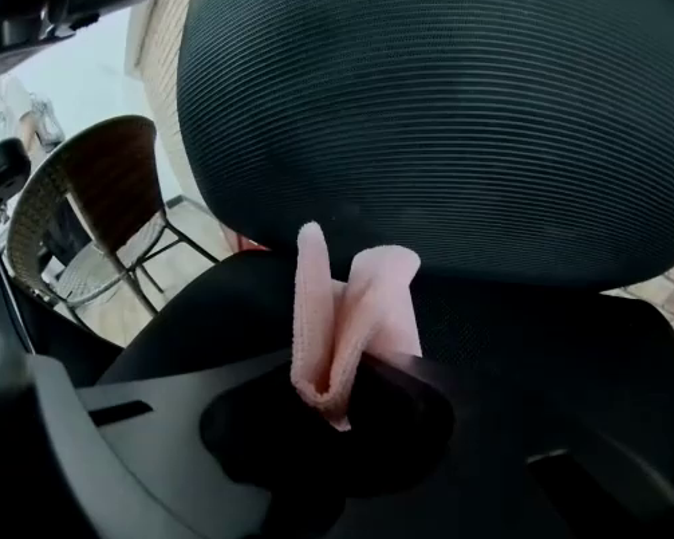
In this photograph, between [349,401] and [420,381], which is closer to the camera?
[420,381]

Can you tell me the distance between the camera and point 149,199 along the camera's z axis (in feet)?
1.304

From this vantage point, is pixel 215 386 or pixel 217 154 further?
pixel 217 154

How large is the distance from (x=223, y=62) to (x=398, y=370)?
0.613 feet

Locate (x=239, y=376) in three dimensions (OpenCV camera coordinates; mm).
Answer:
(-37, 43, 71)

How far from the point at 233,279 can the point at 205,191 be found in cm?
9.0

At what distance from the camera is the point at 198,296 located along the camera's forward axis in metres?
0.166

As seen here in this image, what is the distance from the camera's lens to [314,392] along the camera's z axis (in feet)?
0.277

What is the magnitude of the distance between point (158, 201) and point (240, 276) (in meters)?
0.527

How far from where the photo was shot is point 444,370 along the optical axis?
0.071m

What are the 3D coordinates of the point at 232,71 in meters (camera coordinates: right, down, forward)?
(-0.063, -0.115, 0.078)

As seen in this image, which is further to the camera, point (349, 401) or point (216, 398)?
point (349, 401)

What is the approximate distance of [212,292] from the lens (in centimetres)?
16.9

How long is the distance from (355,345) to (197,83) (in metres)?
0.190

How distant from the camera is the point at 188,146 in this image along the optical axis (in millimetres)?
128

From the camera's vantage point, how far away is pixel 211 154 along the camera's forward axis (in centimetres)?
12.8

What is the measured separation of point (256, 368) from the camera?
0.259ft

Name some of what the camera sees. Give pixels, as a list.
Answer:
- pink cloth [337, 313]
